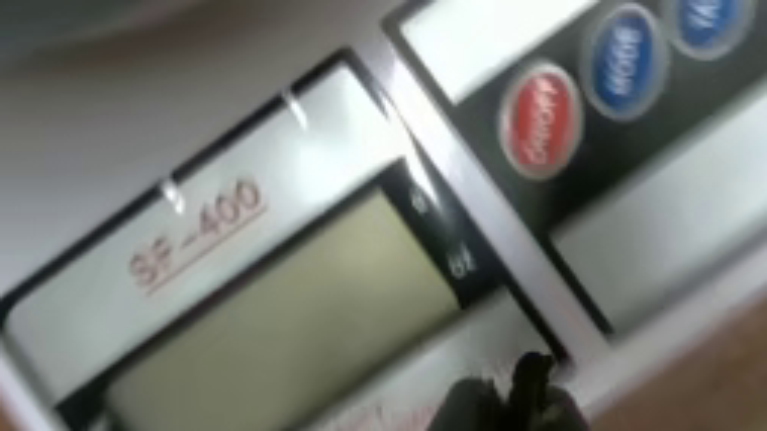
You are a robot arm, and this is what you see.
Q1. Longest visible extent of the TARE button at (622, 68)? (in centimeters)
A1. 1.6 cm

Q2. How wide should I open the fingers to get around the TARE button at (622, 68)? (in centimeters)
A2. 1.1 cm

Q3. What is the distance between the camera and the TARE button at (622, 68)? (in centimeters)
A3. 13.7 cm

